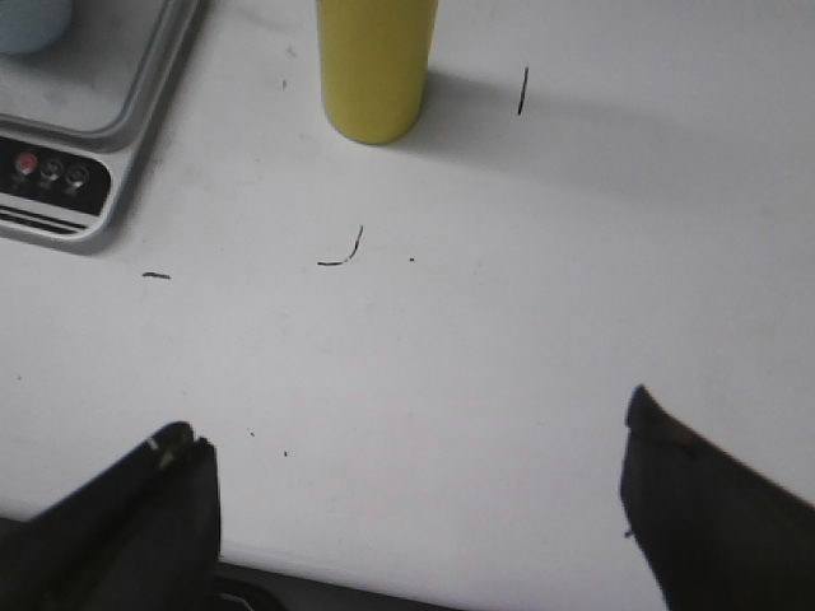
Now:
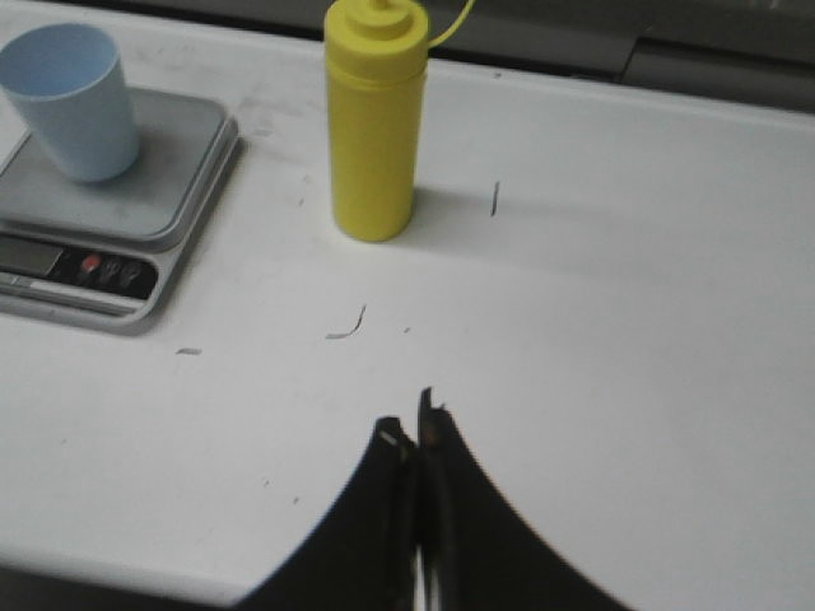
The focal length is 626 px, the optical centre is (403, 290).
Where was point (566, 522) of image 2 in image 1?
[577, 489]
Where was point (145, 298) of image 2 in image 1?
[96, 213]
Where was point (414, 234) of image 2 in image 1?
[424, 136]
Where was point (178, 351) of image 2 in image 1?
[144, 274]
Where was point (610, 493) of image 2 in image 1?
hidden
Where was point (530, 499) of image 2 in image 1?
[541, 463]
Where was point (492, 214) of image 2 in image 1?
[519, 112]
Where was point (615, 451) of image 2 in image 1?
hidden
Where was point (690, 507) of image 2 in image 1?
hidden
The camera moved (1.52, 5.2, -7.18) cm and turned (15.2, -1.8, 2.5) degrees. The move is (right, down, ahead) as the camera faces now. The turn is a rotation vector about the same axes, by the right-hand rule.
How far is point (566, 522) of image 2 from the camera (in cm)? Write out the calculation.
In image 1: (577, 489)
Lens distortion: small
Without the rotation = (577, 489) rotated by (-15.2, 1.8, -2.5) degrees = (637, 687)
Disparity in y = 687 − 522 = 165 px
Pixels from centre = 687 − 290 = 397 px
Depth = (focal length × move down − pixels from centre × move ahead) ÷ disparity = (626 × 5.2 − 397 × (-7.18)) ÷ 165 = (3255.2 − (-2850.46)) ÷ 165 = 6105.66 ÷ 165 = 37.0 cm
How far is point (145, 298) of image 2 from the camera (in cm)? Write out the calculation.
In image 1: (96, 213)
Lens distortion: small
Without the rotation = (96, 213) rotated by (-15.2, 1.8, -2.5) degrees = (119, 393)
Disparity in y = 393 − 298 = 95 px
Pixels from centre = 393 − 290 = 103 px
Depth = (focal length × move down − pixels from centre × move ahead) ÷ disparity = (626 × 5.2 − 103 × (-7.18)) ÷ 95 = (3255.2 − (-739.54)) ÷ 95 = 3994.74 ÷ 95 = 42.0 cm
